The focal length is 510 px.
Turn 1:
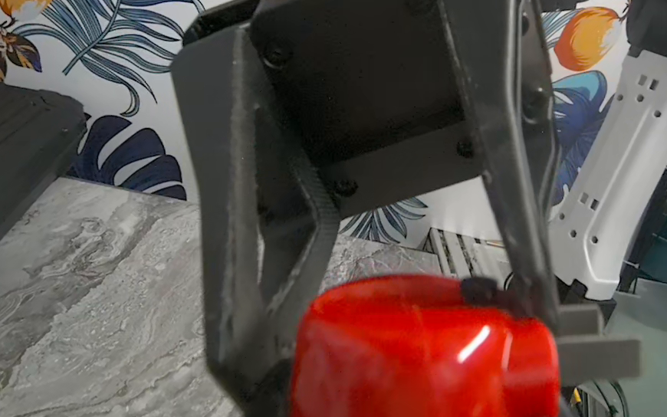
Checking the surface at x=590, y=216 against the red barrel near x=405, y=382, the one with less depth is the red barrel near x=405, y=382.
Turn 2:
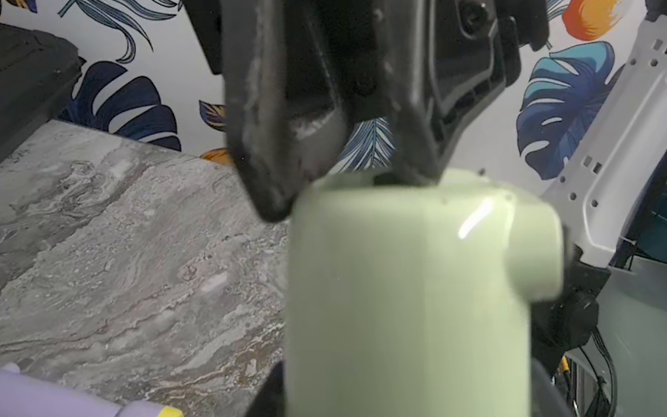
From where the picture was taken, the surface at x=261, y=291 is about 526 mm away.
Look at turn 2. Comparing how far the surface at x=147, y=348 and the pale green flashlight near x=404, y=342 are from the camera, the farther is the surface at x=147, y=348.
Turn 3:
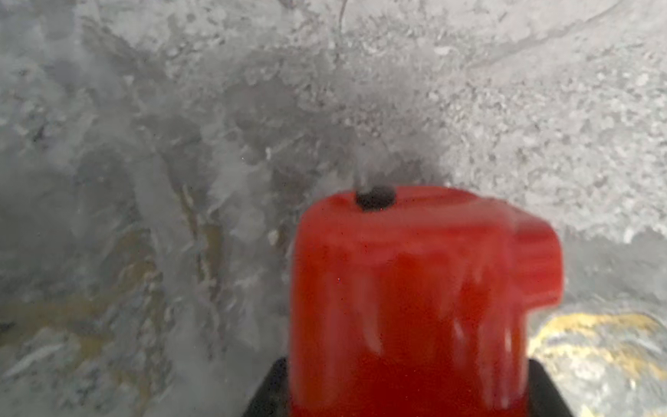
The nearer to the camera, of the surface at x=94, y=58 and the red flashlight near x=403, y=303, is the red flashlight near x=403, y=303.
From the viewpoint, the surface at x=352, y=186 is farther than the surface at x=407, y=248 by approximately 38 mm.
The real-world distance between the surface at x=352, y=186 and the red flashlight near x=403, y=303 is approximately 41 mm.
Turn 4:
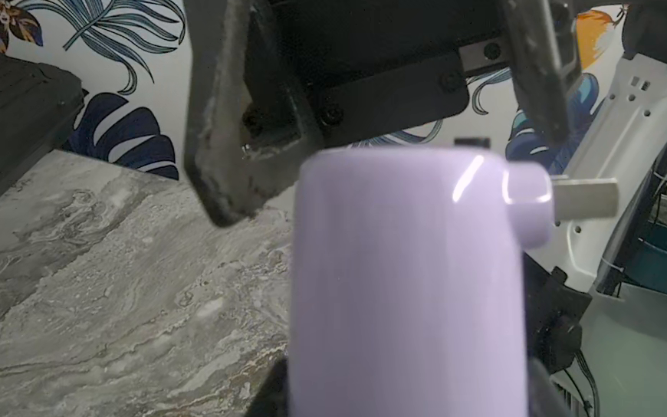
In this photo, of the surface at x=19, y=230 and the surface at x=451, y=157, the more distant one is the surface at x=19, y=230.
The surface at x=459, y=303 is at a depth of 71 mm.
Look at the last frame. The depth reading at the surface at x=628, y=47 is 399 mm.
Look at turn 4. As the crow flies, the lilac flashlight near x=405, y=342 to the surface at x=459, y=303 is 8 mm.
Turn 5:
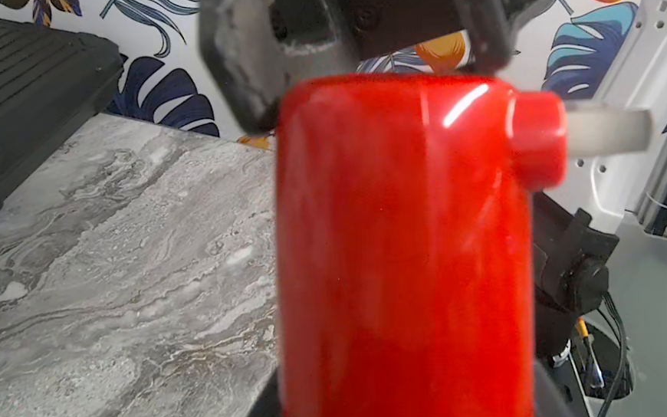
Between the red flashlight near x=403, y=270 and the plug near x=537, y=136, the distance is 24 mm.
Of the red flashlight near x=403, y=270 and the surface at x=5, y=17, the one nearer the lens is the red flashlight near x=403, y=270.
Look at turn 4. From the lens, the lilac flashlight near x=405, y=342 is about 70 mm away.
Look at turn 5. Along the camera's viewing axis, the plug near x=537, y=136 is 66 mm out.
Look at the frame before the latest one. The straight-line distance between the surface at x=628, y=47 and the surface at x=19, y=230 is 586 mm.
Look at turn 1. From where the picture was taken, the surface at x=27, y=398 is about 443 mm away.
